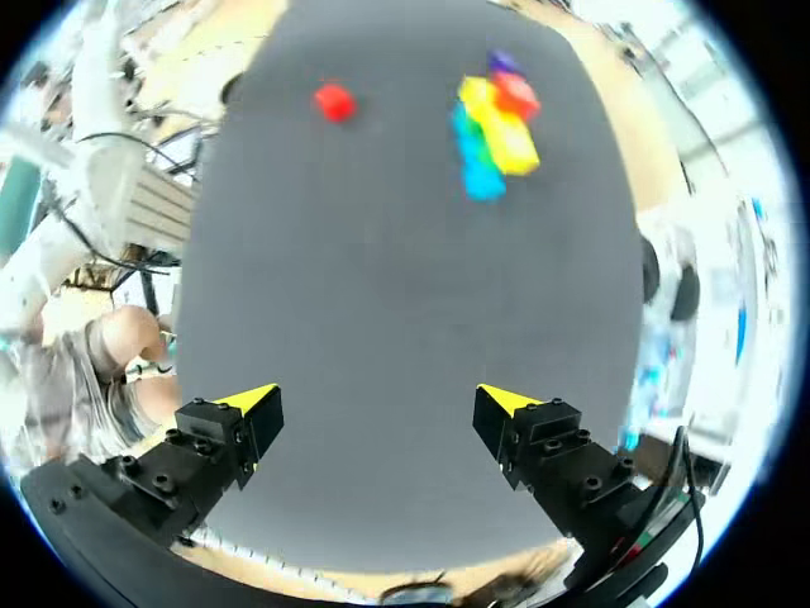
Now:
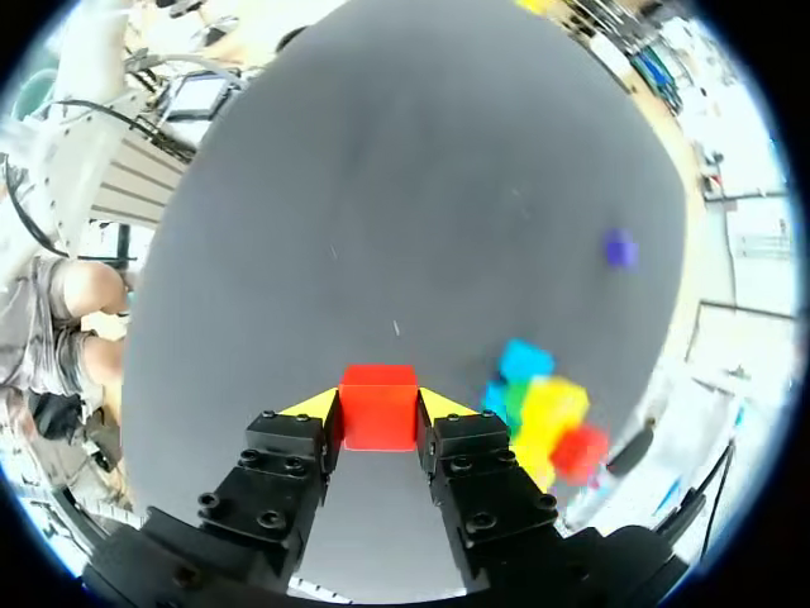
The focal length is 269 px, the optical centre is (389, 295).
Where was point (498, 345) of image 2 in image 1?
[449, 126]
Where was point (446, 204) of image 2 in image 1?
[380, 81]
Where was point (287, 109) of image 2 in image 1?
[280, 78]
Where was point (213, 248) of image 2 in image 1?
[259, 141]
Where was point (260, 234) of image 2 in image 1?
[287, 123]
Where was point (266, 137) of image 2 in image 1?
[274, 90]
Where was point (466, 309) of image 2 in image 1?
[417, 114]
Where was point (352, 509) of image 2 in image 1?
[419, 300]
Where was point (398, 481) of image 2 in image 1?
[441, 244]
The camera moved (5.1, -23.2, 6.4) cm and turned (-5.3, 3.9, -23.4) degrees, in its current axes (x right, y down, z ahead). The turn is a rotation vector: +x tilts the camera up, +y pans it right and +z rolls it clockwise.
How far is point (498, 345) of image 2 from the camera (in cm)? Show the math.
Match in image 1: (449, 126)
Lens distortion: too large to triangulate
Depth: about 20.4 cm
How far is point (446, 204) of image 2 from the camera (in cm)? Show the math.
Match in image 1: (380, 81)
Lens distortion: too large to triangulate
Depth: about 18.8 cm
